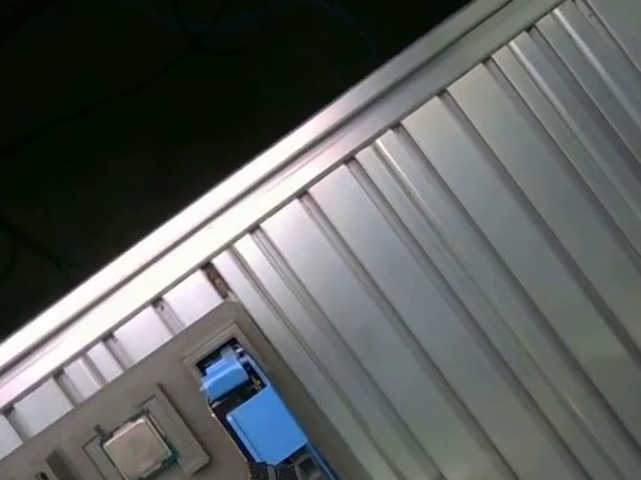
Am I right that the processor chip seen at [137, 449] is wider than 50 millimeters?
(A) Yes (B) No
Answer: B
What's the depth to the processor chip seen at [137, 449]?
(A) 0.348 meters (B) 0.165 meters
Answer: A
